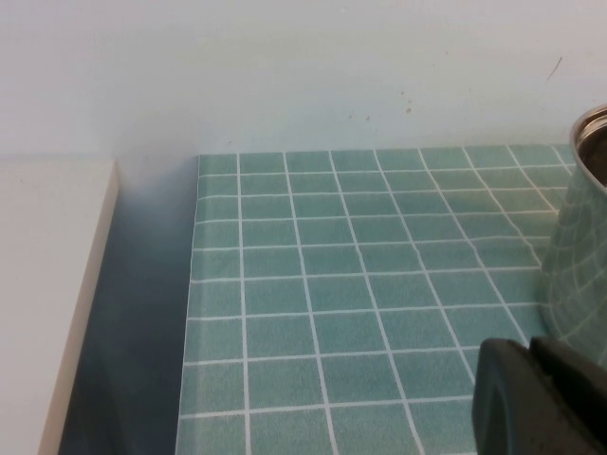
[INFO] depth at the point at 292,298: 44.2 cm
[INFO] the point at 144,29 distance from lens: 53.2 cm
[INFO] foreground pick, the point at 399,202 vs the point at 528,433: the point at 528,433
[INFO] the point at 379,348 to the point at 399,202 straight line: 19.5 cm
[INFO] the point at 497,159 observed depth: 63.2 cm
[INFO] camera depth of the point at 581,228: 35.9 cm
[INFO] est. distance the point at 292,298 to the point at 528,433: 36.7 cm
